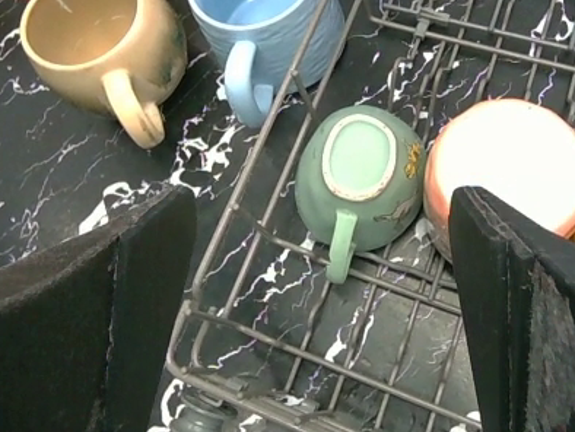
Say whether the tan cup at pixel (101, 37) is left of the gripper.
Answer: Yes.
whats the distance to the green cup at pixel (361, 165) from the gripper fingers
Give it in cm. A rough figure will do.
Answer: ~17 cm.
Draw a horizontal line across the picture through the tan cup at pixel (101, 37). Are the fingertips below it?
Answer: Yes.
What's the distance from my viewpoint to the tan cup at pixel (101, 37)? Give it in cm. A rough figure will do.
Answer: ~43 cm.
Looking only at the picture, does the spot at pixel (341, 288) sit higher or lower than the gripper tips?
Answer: Lower.
